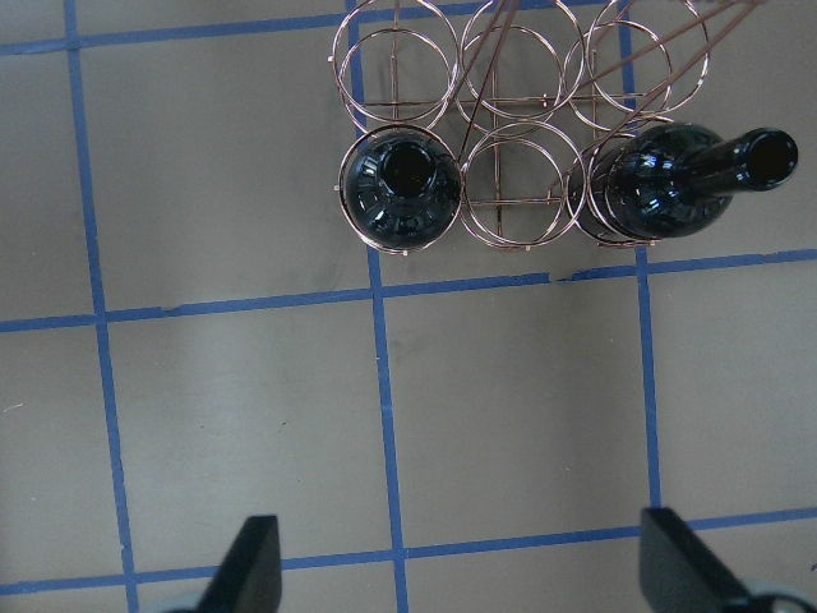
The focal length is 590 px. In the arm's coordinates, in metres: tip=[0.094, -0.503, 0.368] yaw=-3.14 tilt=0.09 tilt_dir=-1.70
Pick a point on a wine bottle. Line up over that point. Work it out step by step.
Wine bottle: at (668, 181)
Where the gripper would land: (422, 370)
Offset right in the image ≈ 0.142 m
Offset up in the image ≈ 0.130 m
Image right, in the arm's axes = (cos(yaw), sin(yaw)) = (cos(-3.14), sin(-3.14)) = (-1.000, -0.002)
Image up, in the arm's axes = (-sin(yaw), cos(yaw)) = (0.002, -1.000)
Move = offset right × image right + offset up × image up = 0.142 × (-1.000, -0.002) + 0.130 × (0.002, -1.000) = (-0.142, -0.130) m
Target = tip + move = (0.094, -0.503) + (-0.142, -0.130) = (-0.048, -0.633) m
Distance to move = √((-0.142)² + (-0.130)²) = 0.193 m
Already lined up (within 0.02 m)? 0.193 ≥ 0.02, so no
